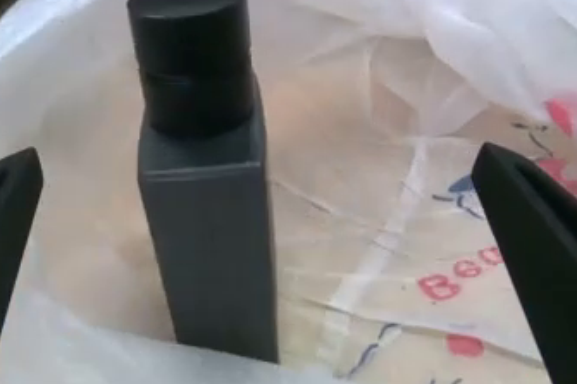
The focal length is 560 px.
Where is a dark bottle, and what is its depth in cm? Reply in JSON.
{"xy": [205, 138], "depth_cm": 15.1}
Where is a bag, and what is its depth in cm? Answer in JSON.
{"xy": [450, 33], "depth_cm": 27.3}
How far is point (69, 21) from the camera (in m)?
0.163
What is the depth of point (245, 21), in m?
0.142
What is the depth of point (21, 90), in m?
0.157
